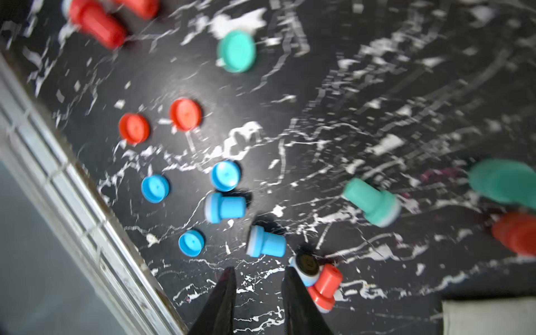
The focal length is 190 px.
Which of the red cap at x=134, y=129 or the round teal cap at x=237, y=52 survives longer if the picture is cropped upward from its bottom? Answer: the round teal cap
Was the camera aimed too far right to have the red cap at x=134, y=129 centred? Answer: yes
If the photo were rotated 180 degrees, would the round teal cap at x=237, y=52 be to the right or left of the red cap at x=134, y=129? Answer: left
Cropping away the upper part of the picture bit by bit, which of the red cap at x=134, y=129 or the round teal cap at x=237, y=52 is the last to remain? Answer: the red cap
